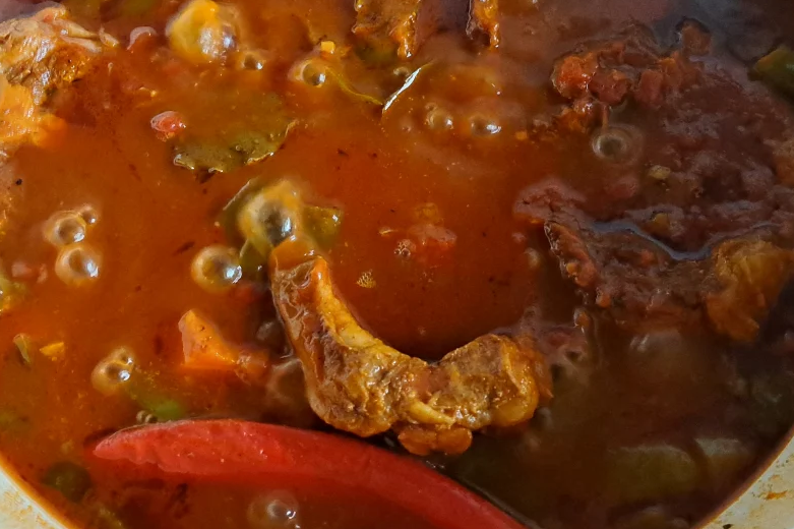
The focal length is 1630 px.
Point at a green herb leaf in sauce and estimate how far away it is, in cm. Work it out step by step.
Position in the image: (241, 138)
Edge pixels: (179, 167), (286, 111)
Apparent size = sqrt((286 - 179)^2 + (167 - 111)^2) = 121 px
Actual size: about 3.2 cm
Distance = focal length * actual size / apparent size = 1630 * 3.2 / 121 = 43.1 cm
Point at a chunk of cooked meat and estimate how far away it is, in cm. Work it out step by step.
Position in the image: (681, 188)
Edge pixels: (591, 47), (761, 320)
Apparent size = sqrt((761 - 591)^2 + (320 - 47)^2) = 322 px
Actual size: about 8.3 cm
Distance = focal length * actual size / apparent size = 1630 * 8.3 / 322 = 42.0 cm
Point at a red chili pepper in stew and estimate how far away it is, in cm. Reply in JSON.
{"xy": [327, 477], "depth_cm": 38.4}
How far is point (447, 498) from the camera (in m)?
0.380
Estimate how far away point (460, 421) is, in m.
0.383
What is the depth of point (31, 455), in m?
0.394
